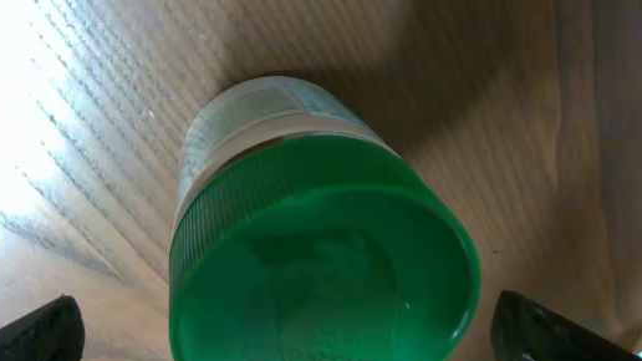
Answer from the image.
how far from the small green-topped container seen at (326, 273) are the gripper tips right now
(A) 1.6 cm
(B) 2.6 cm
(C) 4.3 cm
(B)

